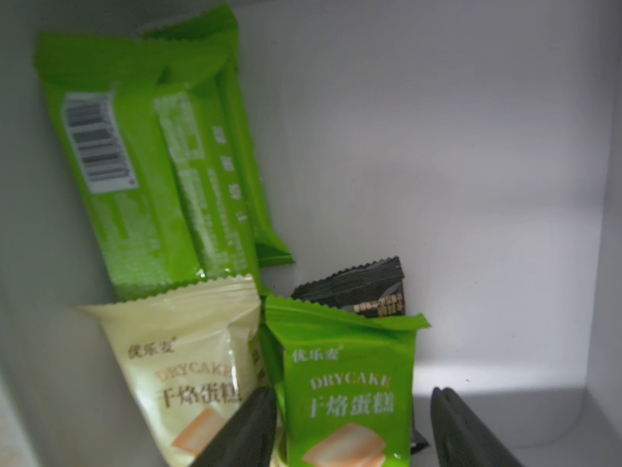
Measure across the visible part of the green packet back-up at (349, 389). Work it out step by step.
Actual size ≈ 4.5 cm
Edges: (272, 380), (411, 397)
Size in pixels = √((411 − 272)² + (397 − 380)²) = 140 px
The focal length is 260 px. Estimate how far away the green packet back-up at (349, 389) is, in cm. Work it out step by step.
Distance = focal length × actual size / size in pixels = 260 × 4.5 / 140 = 8.4 cm
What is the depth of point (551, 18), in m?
0.090
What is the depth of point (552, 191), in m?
0.101
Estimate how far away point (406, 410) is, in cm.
8.3
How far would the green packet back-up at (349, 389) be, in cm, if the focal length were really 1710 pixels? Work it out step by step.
Distance = focal length × actual size / size in pixels = 1710 × 4.5 / 140 = 55.0 cm
